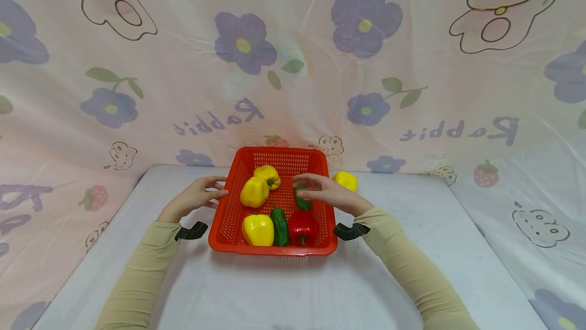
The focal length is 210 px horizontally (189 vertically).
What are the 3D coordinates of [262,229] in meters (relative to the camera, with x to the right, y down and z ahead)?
(-0.068, 0.167, 0.496)

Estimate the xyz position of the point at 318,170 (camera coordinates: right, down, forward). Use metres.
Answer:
(0.080, 0.020, 0.624)

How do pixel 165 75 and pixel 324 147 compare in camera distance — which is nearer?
pixel 165 75

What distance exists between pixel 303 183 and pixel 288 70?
0.282 m

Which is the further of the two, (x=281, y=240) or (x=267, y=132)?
(x=267, y=132)

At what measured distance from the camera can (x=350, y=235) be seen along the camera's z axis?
0.404 meters

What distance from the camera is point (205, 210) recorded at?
612mm

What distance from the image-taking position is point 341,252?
52.9cm

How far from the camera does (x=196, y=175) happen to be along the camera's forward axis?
0.763m

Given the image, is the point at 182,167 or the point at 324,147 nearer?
the point at 324,147

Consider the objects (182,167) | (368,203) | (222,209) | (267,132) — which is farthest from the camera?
(182,167)

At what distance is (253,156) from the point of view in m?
0.665

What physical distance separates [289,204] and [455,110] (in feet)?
1.589

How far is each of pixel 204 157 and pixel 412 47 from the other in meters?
0.617

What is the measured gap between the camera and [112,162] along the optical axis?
1.810 feet

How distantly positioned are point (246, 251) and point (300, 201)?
0.219 metres

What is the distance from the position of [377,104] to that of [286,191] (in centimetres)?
35.9

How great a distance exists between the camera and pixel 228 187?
1.767ft

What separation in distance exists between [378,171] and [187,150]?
2.043 feet

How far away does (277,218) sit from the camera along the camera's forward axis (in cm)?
54.0

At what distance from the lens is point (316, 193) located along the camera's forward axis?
0.437 m

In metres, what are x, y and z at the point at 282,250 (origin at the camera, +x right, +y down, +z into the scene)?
(-0.018, 0.186, 0.418)

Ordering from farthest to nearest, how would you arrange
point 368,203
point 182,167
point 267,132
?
point 182,167
point 267,132
point 368,203
